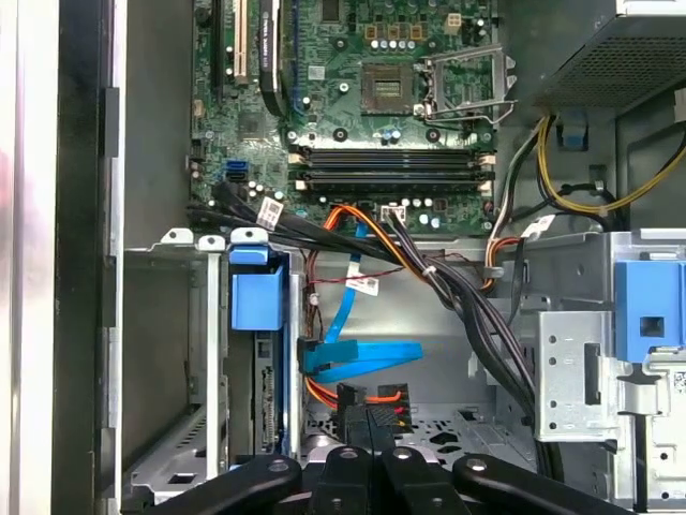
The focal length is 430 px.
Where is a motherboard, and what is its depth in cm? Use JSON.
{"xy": [368, 104], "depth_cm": 34.1}
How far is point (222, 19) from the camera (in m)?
0.336
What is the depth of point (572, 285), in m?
0.230
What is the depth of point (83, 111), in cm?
18.3
